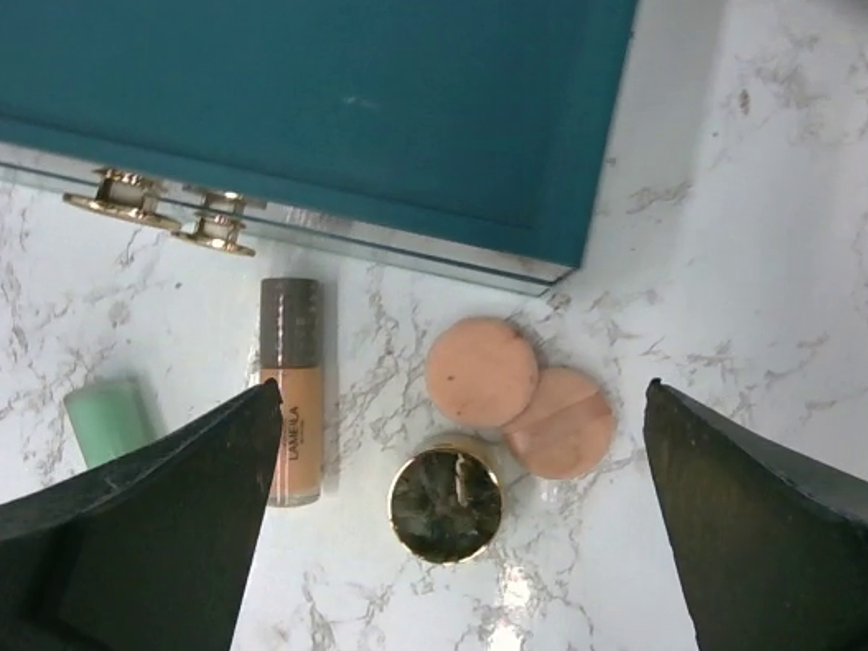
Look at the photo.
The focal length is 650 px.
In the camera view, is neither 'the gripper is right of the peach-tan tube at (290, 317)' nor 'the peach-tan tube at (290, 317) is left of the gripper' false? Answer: yes
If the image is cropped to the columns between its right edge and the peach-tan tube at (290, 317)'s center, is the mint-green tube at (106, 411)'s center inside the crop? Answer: no
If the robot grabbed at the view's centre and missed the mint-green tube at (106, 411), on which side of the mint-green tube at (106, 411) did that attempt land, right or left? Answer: right
